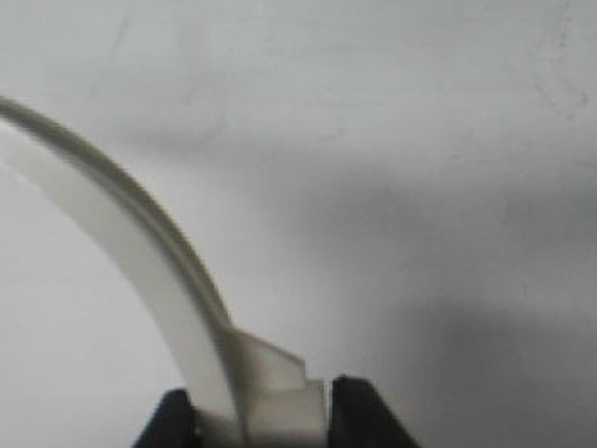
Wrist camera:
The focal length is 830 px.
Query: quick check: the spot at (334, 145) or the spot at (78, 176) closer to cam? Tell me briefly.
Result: The spot at (78, 176) sits closer.
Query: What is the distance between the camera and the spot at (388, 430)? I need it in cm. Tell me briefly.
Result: It's roughly 9.8 centimeters from the lens.
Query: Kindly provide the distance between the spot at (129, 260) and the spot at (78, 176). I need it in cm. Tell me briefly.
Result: Estimated: 1.2 centimeters.
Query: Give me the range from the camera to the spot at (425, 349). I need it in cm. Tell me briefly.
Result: Close to 21.2 centimeters.
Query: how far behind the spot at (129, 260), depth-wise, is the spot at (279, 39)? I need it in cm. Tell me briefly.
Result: 11.4 centimeters farther.
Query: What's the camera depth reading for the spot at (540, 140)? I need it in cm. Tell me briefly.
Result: 21.3 centimeters.
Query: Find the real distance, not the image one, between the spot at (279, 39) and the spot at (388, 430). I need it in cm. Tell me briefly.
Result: 13.9 centimeters
